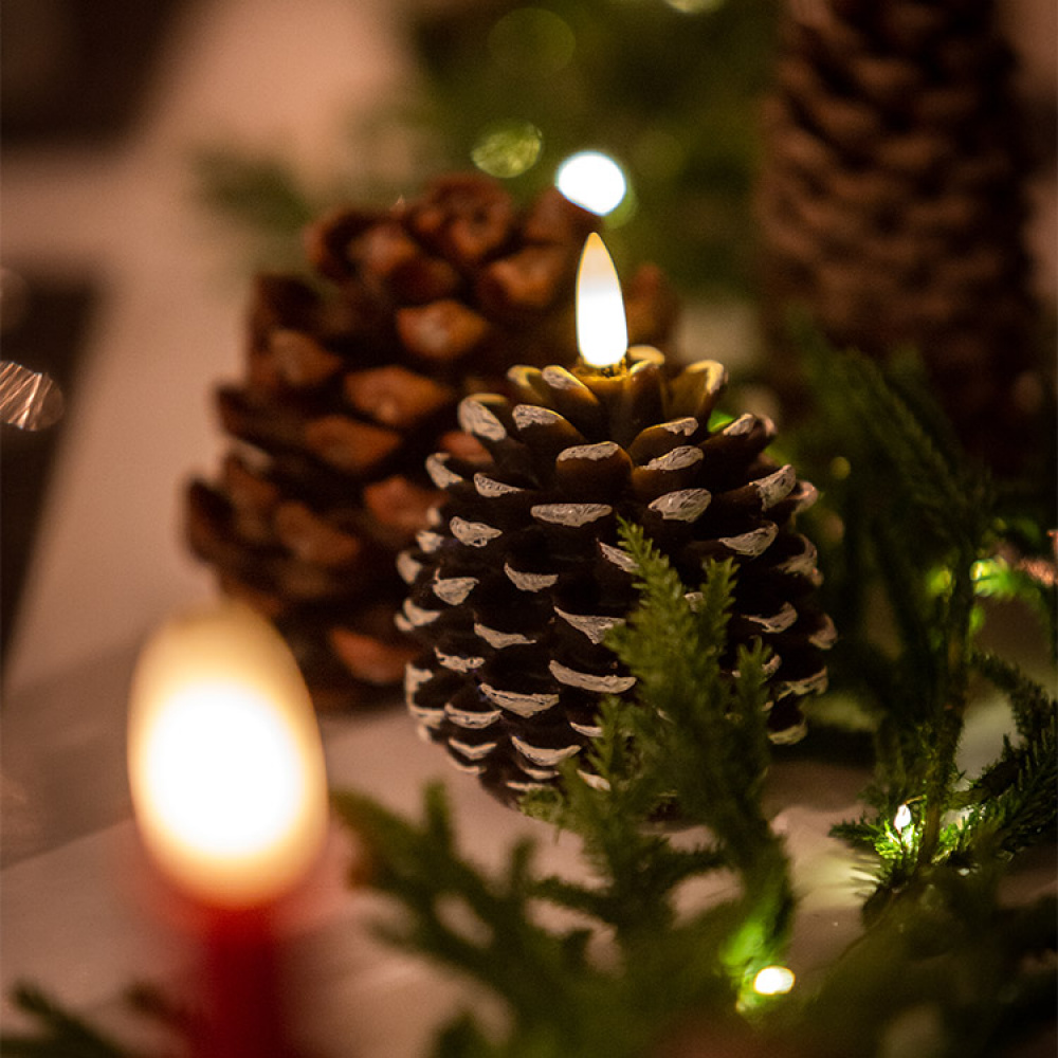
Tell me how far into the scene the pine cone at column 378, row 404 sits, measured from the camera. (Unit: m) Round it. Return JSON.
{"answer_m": 0.33}

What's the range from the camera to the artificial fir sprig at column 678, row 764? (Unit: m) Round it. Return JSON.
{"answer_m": 0.25}

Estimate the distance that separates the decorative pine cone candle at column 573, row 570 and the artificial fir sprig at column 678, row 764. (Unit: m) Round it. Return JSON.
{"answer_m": 0.04}

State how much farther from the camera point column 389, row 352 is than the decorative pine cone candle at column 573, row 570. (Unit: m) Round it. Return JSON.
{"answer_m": 0.06}

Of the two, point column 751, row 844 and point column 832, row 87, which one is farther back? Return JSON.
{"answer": "point column 832, row 87"}

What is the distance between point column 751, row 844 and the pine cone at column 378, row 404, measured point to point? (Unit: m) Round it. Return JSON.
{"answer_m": 0.13}

